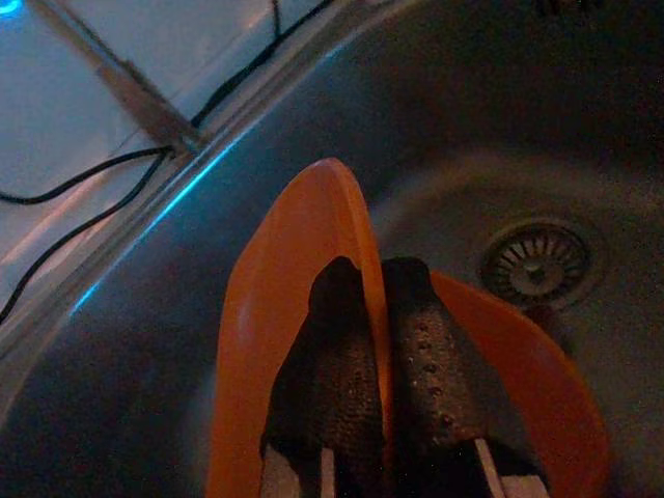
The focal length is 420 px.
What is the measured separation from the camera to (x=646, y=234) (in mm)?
317

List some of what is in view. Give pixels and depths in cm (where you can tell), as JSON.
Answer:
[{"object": "steel sink", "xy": [582, 134]}, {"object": "drain", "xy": [535, 259], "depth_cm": 36.4}, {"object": "orange plate", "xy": [274, 341]}]

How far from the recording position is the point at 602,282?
32.3 cm

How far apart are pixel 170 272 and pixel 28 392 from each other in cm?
13.1

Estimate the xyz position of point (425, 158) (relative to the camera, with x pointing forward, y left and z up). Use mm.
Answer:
(437, -94, 94)

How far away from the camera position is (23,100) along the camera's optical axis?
0.351 meters

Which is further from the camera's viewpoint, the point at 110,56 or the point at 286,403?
the point at 110,56

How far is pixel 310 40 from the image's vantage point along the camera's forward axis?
15.76 inches

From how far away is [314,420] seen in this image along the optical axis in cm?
5.9

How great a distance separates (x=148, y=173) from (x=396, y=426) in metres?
0.407

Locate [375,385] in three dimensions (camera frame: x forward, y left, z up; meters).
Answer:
(0.063, -0.006, -0.020)

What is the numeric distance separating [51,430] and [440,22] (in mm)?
425

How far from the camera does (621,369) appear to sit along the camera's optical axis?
282mm

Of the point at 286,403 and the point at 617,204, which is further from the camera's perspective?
the point at 617,204

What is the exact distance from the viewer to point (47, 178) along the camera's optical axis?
1.244ft

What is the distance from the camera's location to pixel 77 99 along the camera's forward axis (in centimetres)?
37.0

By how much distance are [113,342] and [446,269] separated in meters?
0.296

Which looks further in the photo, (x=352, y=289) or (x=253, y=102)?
(x=253, y=102)
